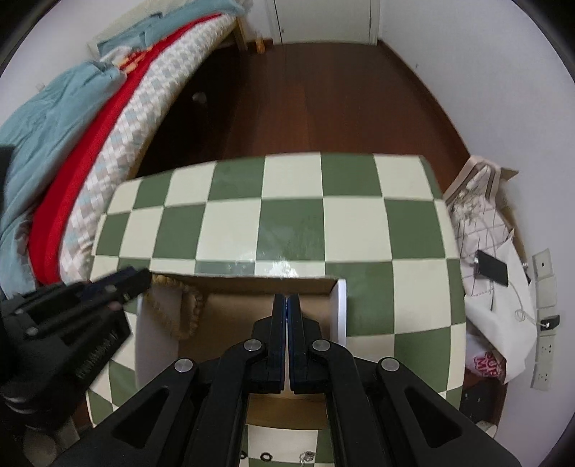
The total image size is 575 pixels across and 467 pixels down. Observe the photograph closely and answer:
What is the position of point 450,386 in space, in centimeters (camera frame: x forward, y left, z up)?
(16.1, -18.9, -16.3)

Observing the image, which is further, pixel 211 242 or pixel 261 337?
pixel 211 242

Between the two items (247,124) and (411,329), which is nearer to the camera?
(411,329)

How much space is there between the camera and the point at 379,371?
2.40 inches

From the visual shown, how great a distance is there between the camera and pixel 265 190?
270 mm

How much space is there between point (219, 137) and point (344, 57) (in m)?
1.150

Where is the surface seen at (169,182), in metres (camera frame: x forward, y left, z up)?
(0.300, 0.180, 0.096)

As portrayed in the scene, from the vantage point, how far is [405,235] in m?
0.229

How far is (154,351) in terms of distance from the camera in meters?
0.172

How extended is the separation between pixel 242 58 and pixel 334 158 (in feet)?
5.779

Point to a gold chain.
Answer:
[191,309]

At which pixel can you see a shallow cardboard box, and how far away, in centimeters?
(230, 313), 22.3 centimeters

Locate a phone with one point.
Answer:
(492,269)

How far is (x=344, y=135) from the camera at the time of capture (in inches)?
33.40

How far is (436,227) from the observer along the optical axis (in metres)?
0.227

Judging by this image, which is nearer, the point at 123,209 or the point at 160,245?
the point at 160,245

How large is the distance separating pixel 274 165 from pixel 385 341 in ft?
0.824

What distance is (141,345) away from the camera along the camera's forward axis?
0.155 metres

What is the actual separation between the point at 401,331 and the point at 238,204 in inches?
9.38

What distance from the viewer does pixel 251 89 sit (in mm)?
1064
